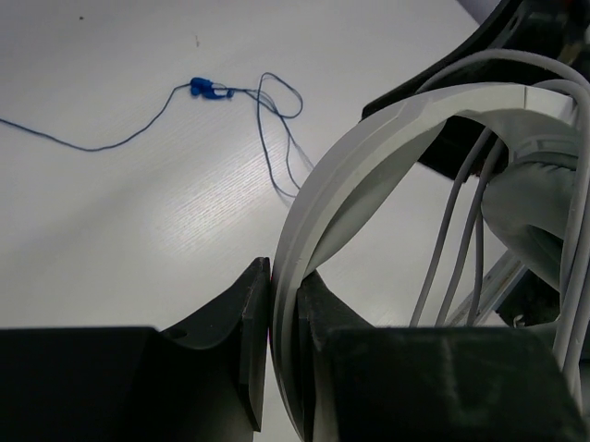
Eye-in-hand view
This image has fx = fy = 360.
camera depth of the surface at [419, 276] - 48.5 centimeters
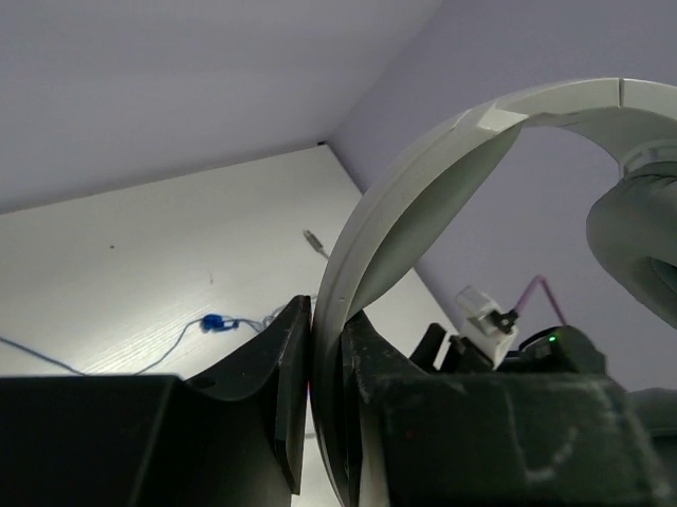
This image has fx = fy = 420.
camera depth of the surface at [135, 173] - 63.5 centimeters
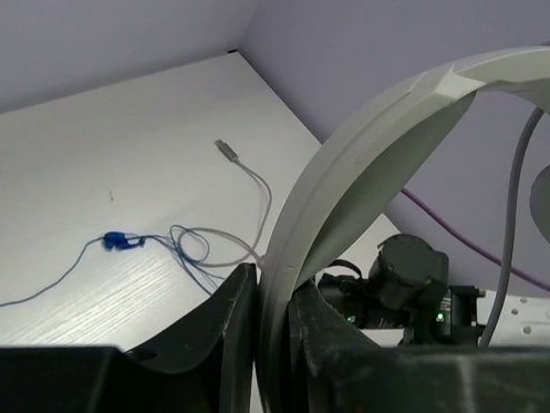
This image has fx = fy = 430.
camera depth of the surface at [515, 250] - 76.9 centimeters
